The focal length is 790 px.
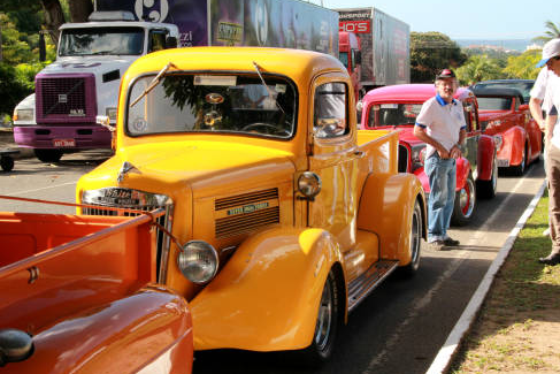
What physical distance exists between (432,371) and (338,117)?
7.39 ft

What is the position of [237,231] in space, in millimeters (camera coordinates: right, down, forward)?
(-265, 280, 4918)

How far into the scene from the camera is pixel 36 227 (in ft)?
11.7

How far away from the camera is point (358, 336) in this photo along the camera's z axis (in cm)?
561

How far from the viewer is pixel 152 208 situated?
4.45m

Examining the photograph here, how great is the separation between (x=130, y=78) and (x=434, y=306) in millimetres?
2986

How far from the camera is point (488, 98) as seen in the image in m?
14.9

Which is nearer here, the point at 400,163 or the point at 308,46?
the point at 400,163

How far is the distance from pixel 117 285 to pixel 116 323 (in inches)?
16.7

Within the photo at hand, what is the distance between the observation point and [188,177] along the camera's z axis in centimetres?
459

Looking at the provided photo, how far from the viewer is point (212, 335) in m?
4.28

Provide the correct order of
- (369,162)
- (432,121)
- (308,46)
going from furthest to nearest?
(308,46) > (432,121) > (369,162)

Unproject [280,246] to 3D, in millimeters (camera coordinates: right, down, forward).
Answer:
(0, 350, 4609)

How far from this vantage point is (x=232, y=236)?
4876mm

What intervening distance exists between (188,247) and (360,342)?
1.74 m

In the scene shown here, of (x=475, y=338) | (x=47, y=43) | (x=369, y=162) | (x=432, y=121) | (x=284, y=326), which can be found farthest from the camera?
(x=47, y=43)

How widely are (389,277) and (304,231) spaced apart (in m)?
2.61

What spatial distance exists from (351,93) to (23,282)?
410 centimetres

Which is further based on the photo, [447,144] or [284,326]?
[447,144]

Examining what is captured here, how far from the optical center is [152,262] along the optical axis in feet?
11.1

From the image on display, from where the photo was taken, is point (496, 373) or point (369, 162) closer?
point (496, 373)

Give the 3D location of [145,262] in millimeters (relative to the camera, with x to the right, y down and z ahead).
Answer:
(-570, 322, 3351)

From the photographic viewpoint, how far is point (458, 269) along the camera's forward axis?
7558mm
